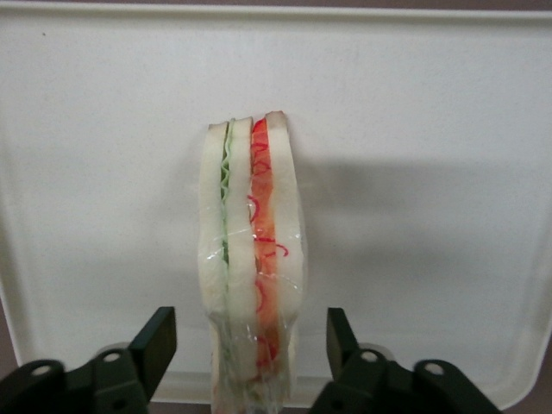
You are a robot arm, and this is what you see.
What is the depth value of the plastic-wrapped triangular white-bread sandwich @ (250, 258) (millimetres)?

around 150 mm

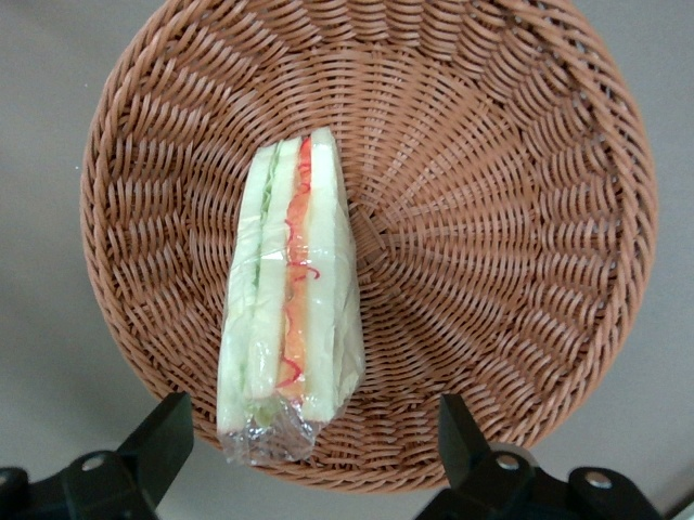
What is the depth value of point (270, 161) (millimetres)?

around 218 mm

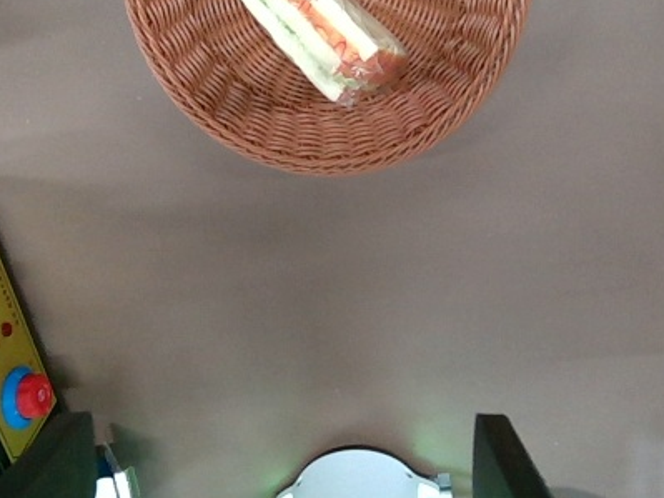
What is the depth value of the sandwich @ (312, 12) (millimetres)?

around 422 mm

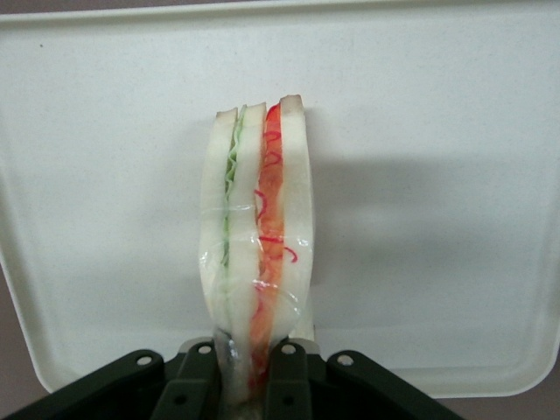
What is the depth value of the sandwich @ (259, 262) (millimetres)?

around 130 mm

